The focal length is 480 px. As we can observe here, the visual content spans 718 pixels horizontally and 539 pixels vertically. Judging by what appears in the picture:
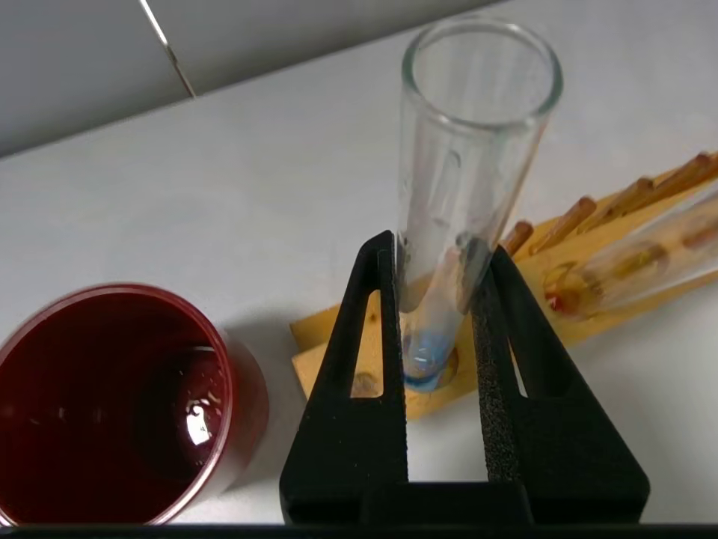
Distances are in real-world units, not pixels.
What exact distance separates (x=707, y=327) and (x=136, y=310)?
281 millimetres

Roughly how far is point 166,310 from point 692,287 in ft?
0.645

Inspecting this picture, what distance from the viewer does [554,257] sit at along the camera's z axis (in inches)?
6.68

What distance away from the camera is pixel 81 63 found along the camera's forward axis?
0.261m

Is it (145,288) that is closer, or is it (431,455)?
(145,288)

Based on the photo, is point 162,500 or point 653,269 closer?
point 653,269

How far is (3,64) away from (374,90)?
191mm

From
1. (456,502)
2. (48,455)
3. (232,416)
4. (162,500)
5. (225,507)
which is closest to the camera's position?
(456,502)

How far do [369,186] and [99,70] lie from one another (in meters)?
0.159

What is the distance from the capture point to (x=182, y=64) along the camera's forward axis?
0.931 ft

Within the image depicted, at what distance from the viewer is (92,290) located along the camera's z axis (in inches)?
6.65

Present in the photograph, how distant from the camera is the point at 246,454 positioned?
7.94 inches

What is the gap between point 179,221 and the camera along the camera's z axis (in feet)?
0.903

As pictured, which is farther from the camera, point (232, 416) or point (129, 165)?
point (129, 165)

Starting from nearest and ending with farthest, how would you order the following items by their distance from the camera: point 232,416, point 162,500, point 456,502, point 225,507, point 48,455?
point 456,502 → point 232,416 → point 48,455 → point 162,500 → point 225,507

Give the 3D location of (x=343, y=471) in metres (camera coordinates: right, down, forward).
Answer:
(-0.002, 0.029, 0.071)

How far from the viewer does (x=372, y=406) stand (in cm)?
8.1

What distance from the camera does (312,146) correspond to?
286mm

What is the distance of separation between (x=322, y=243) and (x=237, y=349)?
0.278ft

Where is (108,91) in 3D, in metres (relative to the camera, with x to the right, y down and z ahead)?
(-0.143, -0.102, 0.283)

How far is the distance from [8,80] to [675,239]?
0.319 meters

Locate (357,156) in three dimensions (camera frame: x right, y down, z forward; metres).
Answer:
(-0.001, -0.066, 0.283)

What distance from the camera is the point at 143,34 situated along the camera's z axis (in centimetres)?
25.9
